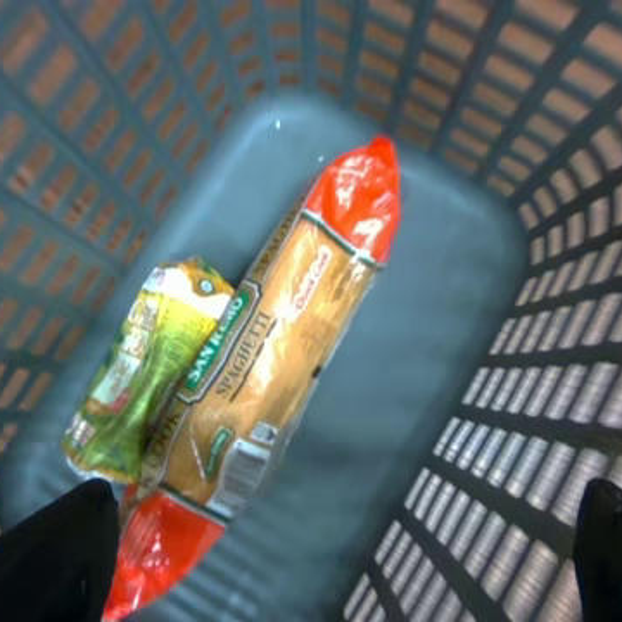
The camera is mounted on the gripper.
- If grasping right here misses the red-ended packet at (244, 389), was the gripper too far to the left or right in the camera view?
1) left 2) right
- 2) right
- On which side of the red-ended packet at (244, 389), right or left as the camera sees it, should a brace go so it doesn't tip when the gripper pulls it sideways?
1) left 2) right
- 2) right
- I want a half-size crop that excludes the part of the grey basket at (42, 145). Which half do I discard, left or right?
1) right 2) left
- 2) left
